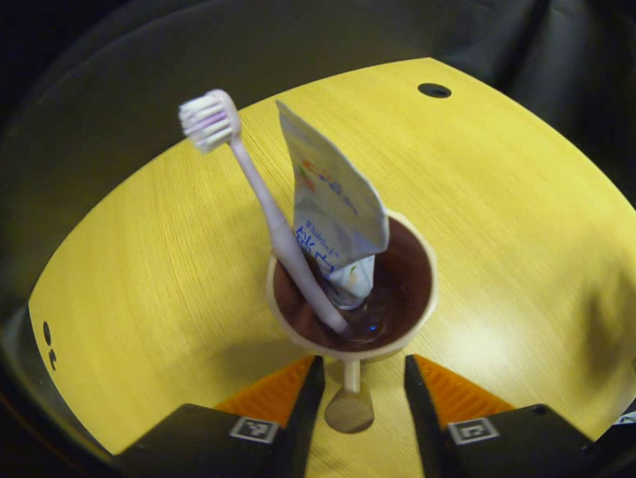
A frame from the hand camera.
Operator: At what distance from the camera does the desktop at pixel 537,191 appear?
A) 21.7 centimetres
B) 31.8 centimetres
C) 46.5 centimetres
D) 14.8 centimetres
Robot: A
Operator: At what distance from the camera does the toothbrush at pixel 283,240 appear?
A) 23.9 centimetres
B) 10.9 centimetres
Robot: B
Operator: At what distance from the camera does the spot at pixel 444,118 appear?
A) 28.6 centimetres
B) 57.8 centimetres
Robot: A
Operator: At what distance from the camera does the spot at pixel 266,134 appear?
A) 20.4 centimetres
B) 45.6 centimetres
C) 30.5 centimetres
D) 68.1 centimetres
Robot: C
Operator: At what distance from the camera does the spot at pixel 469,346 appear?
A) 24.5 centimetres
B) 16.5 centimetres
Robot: B
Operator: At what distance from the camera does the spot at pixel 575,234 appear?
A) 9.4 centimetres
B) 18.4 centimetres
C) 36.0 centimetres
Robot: B
